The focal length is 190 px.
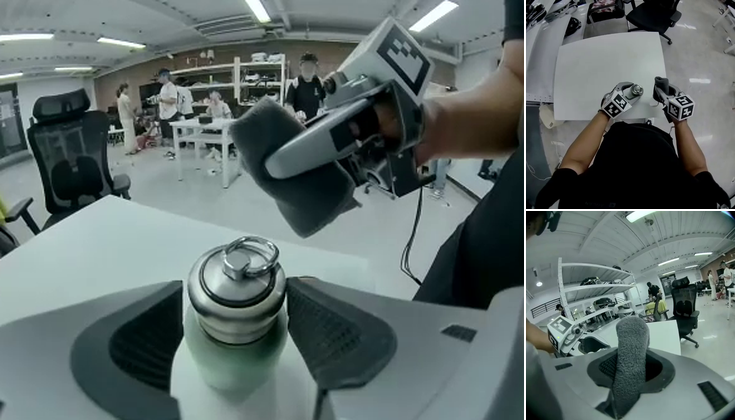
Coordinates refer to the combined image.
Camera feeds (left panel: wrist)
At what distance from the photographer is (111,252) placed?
0.264 metres

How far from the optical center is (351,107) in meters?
0.136

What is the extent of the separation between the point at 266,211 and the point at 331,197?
5.752 feet

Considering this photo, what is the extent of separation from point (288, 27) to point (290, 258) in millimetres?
4561

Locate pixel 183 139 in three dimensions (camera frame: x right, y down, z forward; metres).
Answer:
(-0.989, -0.892, 2.154)

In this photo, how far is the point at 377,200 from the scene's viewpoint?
7.591ft

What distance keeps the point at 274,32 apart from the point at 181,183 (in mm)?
3587

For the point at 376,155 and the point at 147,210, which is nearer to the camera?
the point at 376,155

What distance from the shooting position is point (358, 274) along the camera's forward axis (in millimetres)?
276

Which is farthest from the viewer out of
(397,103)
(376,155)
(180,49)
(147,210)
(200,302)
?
(180,49)

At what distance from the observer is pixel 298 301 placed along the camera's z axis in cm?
8.6

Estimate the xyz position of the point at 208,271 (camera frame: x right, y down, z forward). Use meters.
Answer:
(-0.027, 0.032, 0.095)

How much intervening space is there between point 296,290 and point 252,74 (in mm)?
4456

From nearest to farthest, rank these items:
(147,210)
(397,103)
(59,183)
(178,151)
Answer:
(397,103)
(147,210)
(59,183)
(178,151)

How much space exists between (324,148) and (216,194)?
211.0 cm

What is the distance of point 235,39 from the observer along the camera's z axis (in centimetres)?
325.6

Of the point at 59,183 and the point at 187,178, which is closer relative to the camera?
the point at 59,183

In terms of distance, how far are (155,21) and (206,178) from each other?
359.5 cm

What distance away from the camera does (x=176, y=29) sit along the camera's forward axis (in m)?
2.793

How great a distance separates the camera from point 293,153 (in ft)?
0.480

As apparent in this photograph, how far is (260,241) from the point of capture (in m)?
0.101

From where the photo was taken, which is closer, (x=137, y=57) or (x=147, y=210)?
(x=147, y=210)

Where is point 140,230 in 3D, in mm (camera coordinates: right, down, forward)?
(-231, 44, 321)
